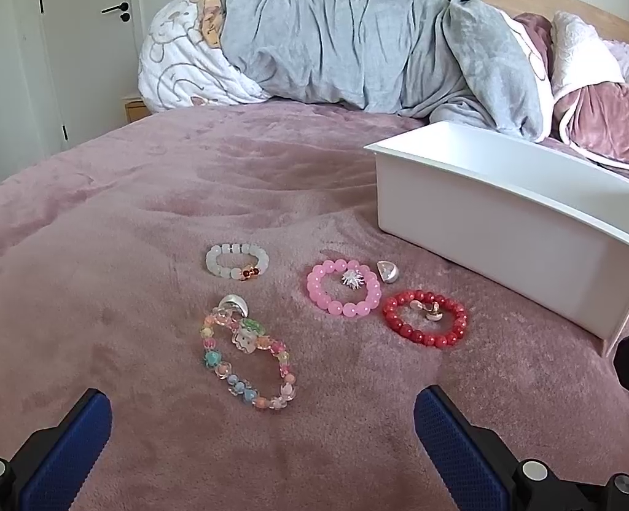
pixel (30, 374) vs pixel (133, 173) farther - Pixel (133, 173).
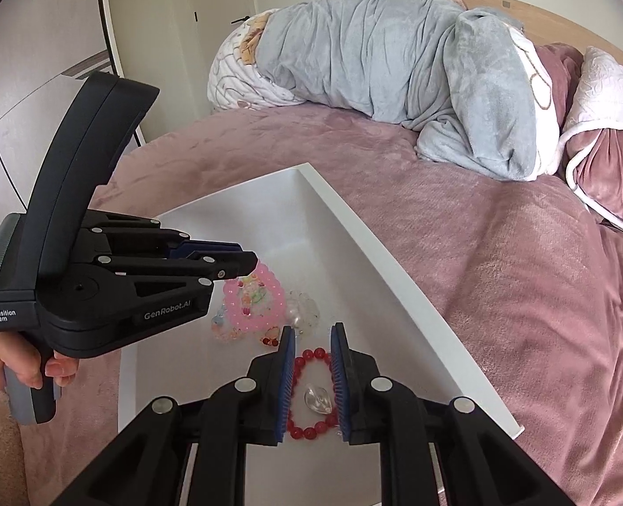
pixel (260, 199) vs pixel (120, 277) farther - Pixel (260, 199).
